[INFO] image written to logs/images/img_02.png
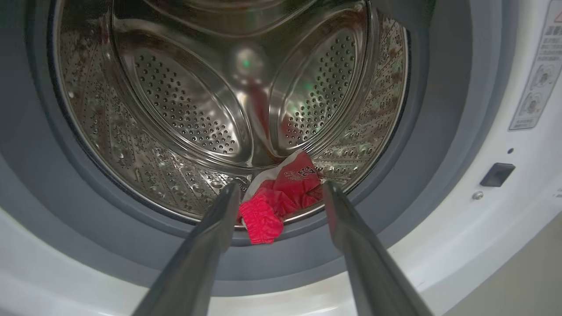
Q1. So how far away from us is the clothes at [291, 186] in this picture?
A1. It's 0.415 meters away.

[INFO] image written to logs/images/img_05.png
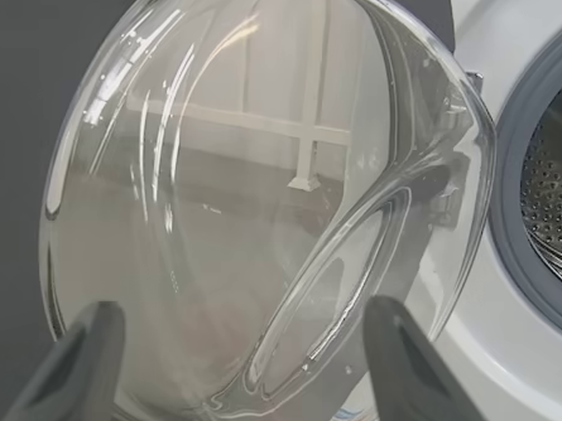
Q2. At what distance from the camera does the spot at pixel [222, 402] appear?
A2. Close to 0.311 meters.

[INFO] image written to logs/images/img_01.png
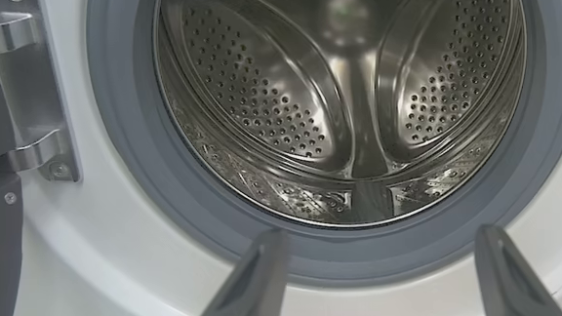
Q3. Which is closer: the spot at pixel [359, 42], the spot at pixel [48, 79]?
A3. Closer: the spot at pixel [48, 79]

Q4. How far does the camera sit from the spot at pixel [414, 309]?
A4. The camera is 0.410 meters from the spot at pixel [414, 309].

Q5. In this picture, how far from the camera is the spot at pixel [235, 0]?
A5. 0.688 meters.

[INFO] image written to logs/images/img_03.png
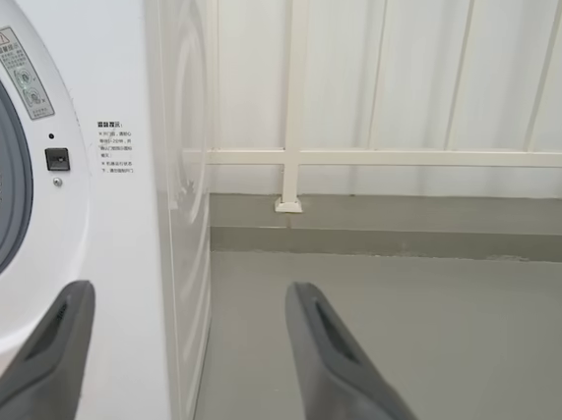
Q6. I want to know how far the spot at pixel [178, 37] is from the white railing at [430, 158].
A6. Estimated: 1.052 meters.

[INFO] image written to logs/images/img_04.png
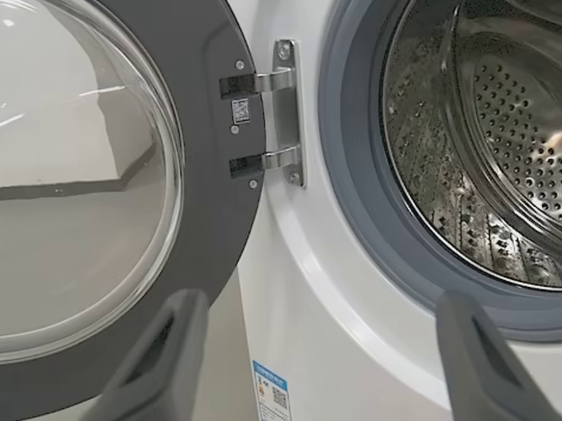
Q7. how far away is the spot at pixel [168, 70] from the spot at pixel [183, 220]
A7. Roughly 0.134 meters in a straight line.

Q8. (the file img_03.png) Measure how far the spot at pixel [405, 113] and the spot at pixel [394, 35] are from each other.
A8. My estimate is 0.214 meters.

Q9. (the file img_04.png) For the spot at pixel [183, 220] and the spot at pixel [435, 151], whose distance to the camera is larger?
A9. The spot at pixel [435, 151].

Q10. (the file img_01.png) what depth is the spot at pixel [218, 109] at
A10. Approximately 0.751 meters.

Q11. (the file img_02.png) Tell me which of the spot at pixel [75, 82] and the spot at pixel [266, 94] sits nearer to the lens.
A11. The spot at pixel [75, 82], I think.

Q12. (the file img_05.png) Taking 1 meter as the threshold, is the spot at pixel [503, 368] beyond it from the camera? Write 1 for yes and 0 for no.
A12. 0

